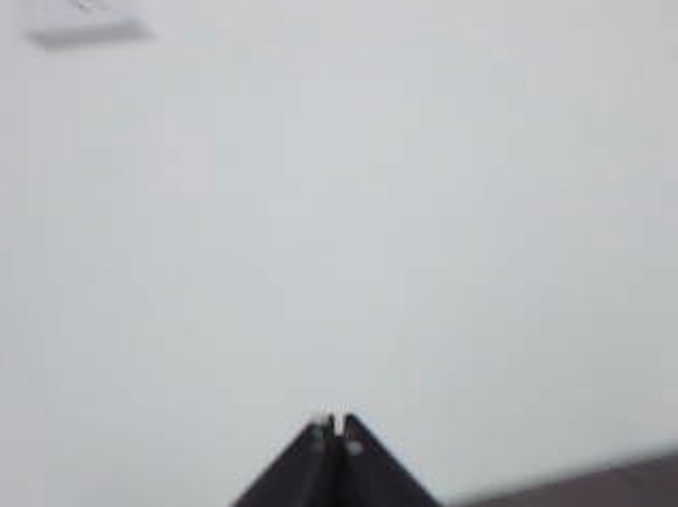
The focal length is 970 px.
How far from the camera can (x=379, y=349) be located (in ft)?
2.85

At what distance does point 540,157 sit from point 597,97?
0.242ft

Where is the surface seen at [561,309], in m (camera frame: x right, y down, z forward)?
(0.208, 0.052, 0.908)

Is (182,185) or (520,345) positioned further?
(520,345)

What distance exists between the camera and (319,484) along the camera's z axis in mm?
109

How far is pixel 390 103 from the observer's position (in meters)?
0.82

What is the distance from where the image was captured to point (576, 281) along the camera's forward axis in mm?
905

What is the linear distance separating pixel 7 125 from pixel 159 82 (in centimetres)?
11.9

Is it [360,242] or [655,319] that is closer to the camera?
[360,242]

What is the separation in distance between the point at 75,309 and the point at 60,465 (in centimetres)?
13.5

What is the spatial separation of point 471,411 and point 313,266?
8.49 inches

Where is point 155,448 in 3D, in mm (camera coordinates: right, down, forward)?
(-157, 167, 830)

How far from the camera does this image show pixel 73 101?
0.75 metres

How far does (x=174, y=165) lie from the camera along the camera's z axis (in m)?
0.78

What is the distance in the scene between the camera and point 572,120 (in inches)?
34.01

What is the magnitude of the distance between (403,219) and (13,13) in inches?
13.92

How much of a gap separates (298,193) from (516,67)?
0.719ft

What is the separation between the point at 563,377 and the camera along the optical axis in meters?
0.93

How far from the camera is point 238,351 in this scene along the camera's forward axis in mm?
832

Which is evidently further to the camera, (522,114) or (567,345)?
(567,345)

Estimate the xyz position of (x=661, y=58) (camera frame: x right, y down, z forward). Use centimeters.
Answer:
(28.9, -17.4, 87.3)

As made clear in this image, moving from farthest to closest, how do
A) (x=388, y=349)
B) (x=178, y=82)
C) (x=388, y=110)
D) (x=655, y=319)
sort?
(x=655, y=319), (x=388, y=349), (x=388, y=110), (x=178, y=82)

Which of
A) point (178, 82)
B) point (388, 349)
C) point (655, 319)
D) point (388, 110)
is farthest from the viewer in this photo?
point (655, 319)
